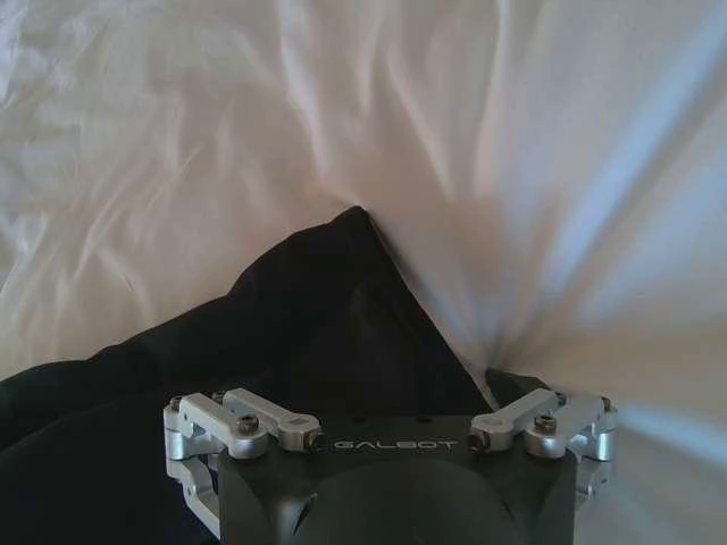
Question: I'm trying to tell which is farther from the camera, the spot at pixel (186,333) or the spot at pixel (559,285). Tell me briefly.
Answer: The spot at pixel (186,333) lies farther out.

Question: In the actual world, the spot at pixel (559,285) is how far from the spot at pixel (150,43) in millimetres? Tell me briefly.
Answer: ~426 millimetres

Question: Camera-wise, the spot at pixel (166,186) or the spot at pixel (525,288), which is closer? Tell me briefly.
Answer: The spot at pixel (525,288), it seems.

